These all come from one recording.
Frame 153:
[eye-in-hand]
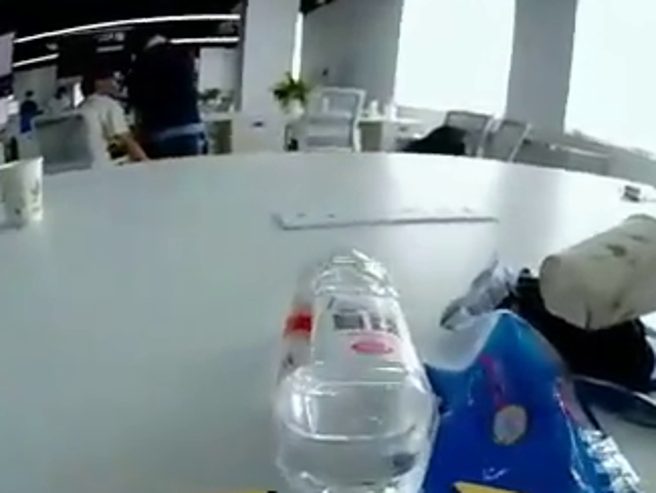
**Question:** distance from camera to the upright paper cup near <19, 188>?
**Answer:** Roughly 438 mm.

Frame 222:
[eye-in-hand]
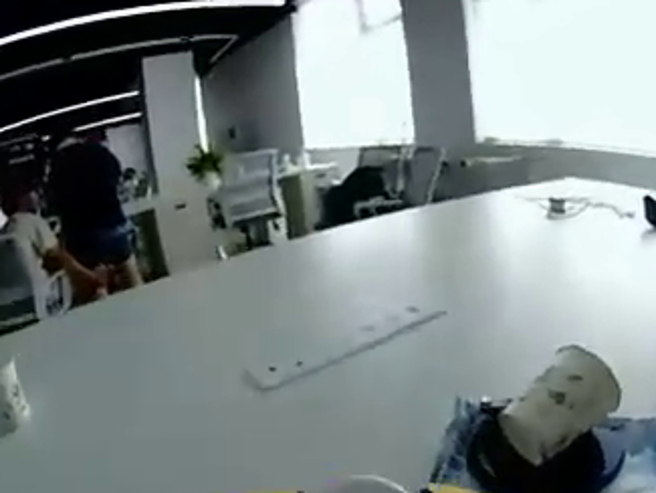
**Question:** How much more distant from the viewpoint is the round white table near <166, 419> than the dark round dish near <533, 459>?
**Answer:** Roughly 167 mm.

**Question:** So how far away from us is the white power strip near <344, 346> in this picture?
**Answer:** Roughly 533 mm.

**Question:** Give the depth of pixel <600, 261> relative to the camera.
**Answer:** Roughly 713 mm.

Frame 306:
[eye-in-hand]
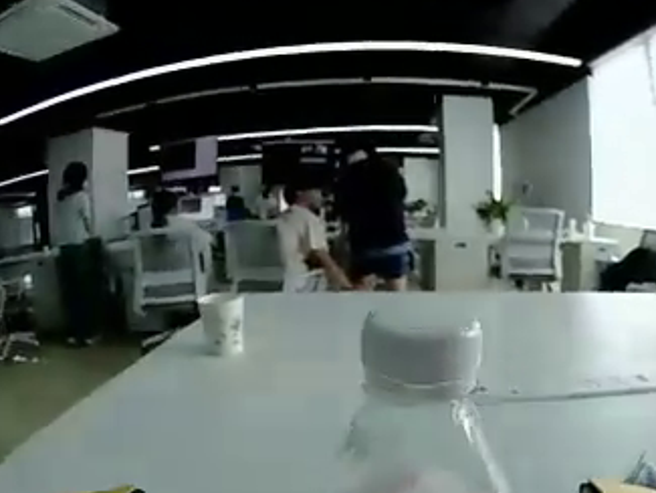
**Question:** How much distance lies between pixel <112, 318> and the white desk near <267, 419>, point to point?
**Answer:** Roughly 3469 mm.

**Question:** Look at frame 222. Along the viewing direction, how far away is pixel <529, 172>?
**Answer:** Roughly 2482 mm.

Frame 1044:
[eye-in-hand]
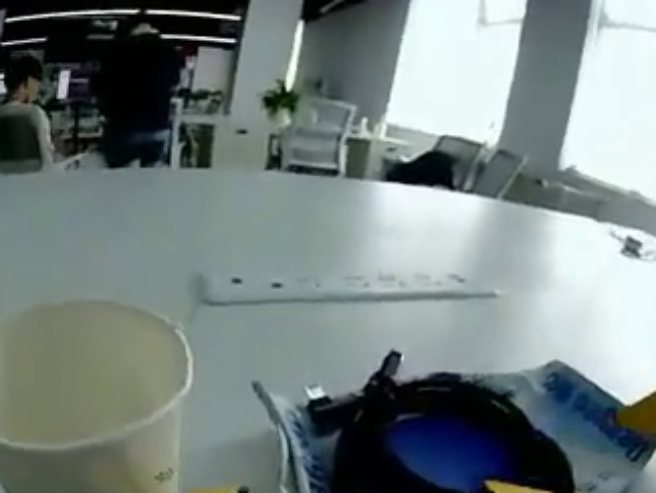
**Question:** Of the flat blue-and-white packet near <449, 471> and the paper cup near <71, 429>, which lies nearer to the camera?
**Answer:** The paper cup.

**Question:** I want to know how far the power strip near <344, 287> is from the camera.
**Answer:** Roughly 368 mm.

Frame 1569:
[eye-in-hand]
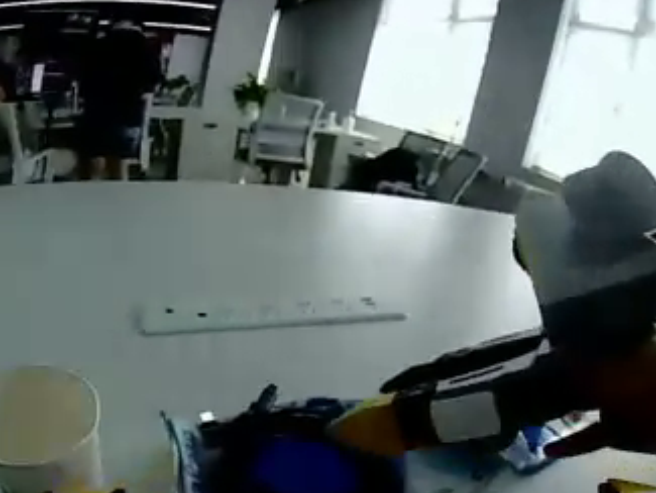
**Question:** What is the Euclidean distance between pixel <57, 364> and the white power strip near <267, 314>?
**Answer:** Roughly 216 mm.

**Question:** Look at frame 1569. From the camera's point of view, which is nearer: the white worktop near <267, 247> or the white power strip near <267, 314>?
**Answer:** The white power strip.

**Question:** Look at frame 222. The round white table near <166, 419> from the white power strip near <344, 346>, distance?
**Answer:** Roughly 238 mm.

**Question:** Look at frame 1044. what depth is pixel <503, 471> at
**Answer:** Roughly 160 mm.

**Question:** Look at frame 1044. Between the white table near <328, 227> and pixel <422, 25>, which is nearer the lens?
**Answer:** The white table near <328, 227>.

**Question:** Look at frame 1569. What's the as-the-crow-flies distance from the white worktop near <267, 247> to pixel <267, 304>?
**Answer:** Roughly 171 mm.

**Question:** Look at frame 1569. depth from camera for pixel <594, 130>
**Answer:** Roughly 2176 mm.

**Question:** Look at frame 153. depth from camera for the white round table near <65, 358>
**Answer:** Roughly 207 mm.

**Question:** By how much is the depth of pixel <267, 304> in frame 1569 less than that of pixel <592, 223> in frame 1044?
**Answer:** 763 mm.

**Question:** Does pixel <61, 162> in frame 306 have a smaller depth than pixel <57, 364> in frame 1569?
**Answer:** No.

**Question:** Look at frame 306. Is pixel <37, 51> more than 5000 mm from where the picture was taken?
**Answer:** No.

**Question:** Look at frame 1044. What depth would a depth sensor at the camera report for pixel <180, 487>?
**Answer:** Roughly 148 mm.

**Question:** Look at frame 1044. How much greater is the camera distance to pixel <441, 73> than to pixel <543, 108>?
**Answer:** Roughly 1069 mm.

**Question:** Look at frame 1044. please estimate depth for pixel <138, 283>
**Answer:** Roughly 319 mm.

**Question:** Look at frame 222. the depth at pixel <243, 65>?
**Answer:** Roughly 5381 mm.

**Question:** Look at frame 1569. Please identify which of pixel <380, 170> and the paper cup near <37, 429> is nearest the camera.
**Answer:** The paper cup near <37, 429>.

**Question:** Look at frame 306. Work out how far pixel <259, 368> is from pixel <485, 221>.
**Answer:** Roughly 3348 mm.

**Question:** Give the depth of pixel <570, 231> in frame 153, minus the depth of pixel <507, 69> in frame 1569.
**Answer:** -2206 mm.

